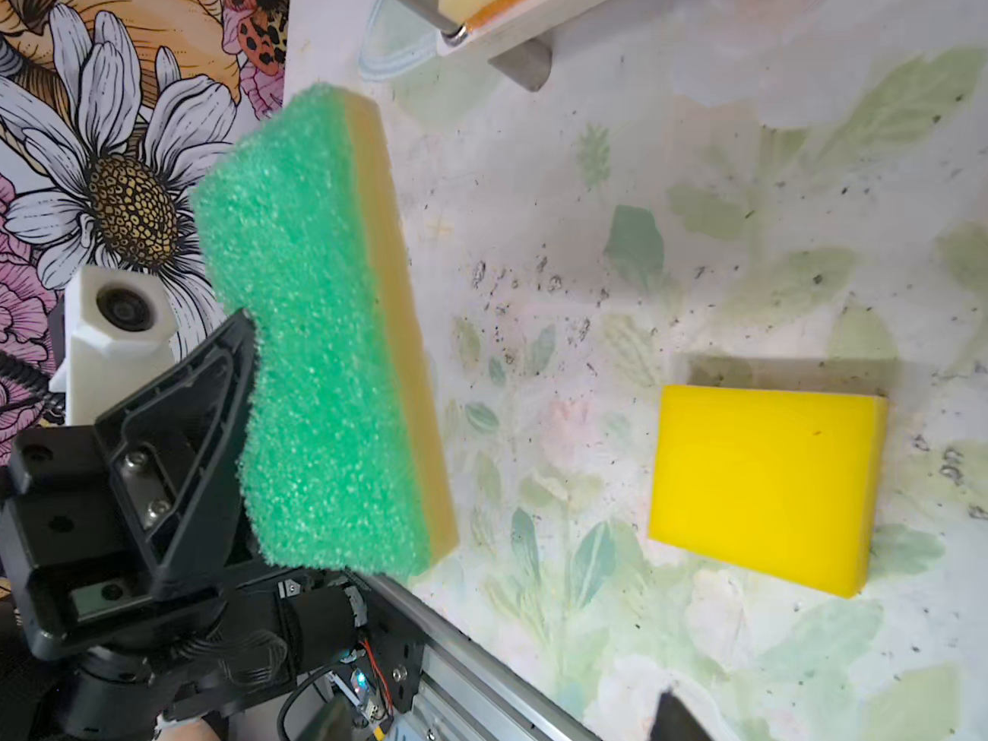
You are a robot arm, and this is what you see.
How much should the hand move in the plane perpendicular to the gripper's axis to point right at the green-topped sponge located at (345, 479) (cm)? Just the number. Use signs: + is right and down.
=> (-4.5, -1.2)
Should the jaws be shifted right to match up with the deep yellow sponge located at (766, 476)? Yes or no?
=> Yes
